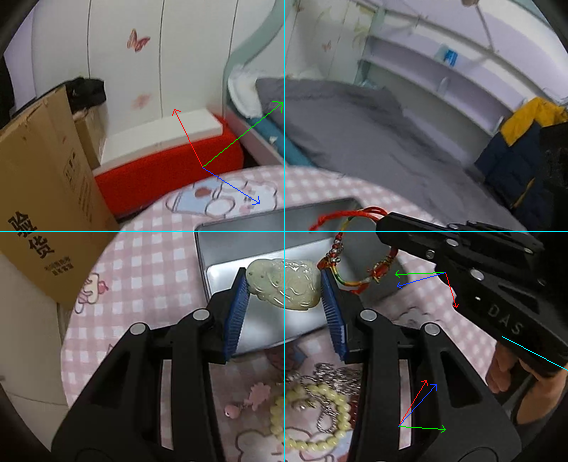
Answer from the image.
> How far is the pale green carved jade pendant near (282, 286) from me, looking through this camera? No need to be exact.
About 11cm from the camera.
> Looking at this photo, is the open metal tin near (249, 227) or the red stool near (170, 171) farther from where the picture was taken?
The red stool is deeper.
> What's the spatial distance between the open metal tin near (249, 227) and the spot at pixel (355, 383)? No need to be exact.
I get 16cm.
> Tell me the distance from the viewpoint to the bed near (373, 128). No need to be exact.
About 96cm from the camera.
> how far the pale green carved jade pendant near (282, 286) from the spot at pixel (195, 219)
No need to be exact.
Looks like 16cm.
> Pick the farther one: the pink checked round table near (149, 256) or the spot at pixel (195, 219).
That would be the spot at pixel (195, 219).
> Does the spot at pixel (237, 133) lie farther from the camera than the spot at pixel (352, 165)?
yes
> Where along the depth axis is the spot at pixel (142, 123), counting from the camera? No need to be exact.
Estimated at 95cm.
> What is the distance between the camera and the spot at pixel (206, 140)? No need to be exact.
95cm, roughly.
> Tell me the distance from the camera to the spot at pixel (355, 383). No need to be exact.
About 14cm.
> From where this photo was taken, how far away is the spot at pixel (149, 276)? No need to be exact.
Estimated at 18cm.
